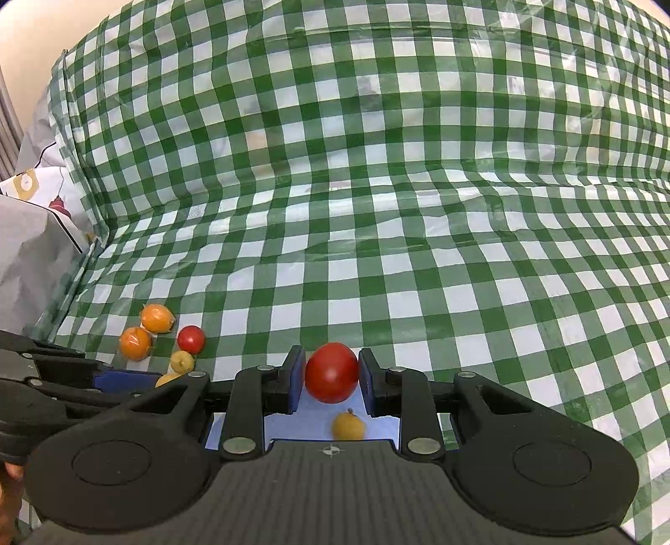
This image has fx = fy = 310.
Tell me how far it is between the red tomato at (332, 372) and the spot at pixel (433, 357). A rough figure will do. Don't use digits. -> one hundred seventy millimetres
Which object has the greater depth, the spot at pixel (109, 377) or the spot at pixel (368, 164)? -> the spot at pixel (368, 164)
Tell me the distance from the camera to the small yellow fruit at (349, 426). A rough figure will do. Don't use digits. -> two hundred twenty-one millimetres
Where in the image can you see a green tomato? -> can't see any green tomato
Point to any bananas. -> no bananas visible
